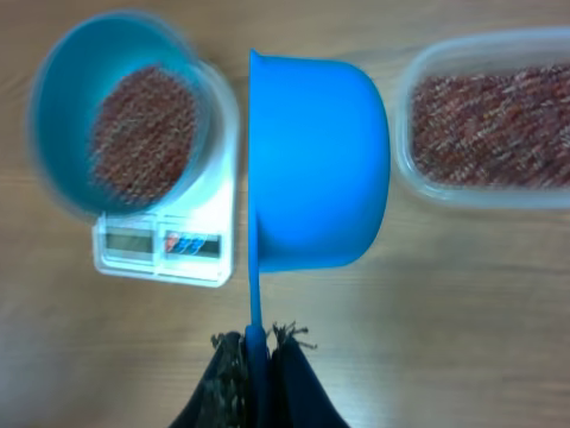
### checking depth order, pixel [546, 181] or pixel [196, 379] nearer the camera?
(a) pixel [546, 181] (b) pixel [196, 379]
a

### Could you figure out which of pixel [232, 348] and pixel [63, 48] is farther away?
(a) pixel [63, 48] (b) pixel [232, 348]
a

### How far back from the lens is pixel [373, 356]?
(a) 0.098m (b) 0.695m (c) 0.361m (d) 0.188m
c

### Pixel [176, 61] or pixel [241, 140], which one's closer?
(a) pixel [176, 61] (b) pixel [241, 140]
a

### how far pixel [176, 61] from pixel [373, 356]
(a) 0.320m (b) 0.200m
a

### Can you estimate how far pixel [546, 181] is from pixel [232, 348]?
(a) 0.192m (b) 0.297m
b

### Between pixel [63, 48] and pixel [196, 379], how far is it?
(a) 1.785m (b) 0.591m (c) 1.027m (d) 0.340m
d

